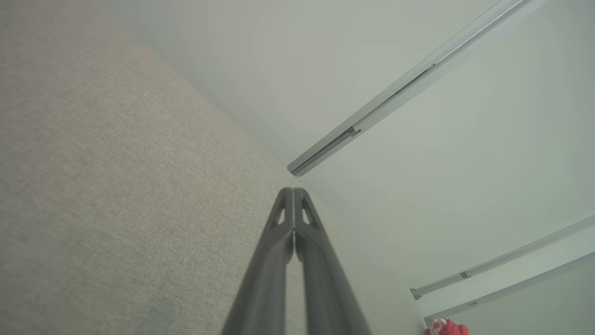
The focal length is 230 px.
From where this photo was taken, how far away is the surface at (274, 87)? A rough figure will do.
About 0.63 m from the camera.
I want to know how far the surface at (319, 15) is from the camera. A rough figure will do.
It's roughly 0.54 m from the lens.
Now find how far the surface at (148, 136) is from the surface at (469, 48). A rough figure will do.
They're about 0.71 m apart.
What's the distance to the surface at (105, 115) from the camera position? A rough figure will do.
Approximately 0.20 m.
